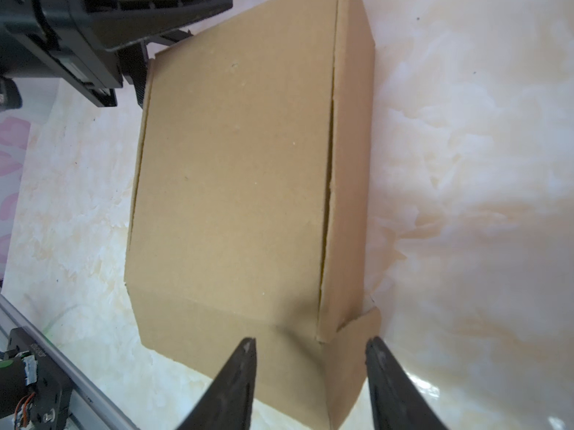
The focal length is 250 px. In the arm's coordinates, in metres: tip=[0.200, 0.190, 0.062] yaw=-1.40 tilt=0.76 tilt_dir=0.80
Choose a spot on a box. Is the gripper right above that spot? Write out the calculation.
Box: at (246, 247)
Where the gripper would land: (316, 343)
Error right in the image ~ -0.038 m
Error up in the image ~ 0.037 m
Image right, in the arm's axes = (cos(yaw), sin(yaw)) = (cos(-1.40), sin(-1.40)) = (0.170, -0.985)
Image up, in the arm's axes = (-sin(yaw), cos(yaw)) = (0.985, 0.170)
Move = error right * image right + error up * image up = -0.038 * (0.170, -0.985) + 0.037 * (0.985, 0.170) = (0.030, 0.044) m
Goal = tip + move = (0.200, 0.190) + (0.030, 0.044) = (0.230, 0.234) m
Length of the move = sqrt(0.030**2 + 0.044**2) = 0.053 m
Lined up (within 0.02 m)? 0.053 >= 0.02, so no
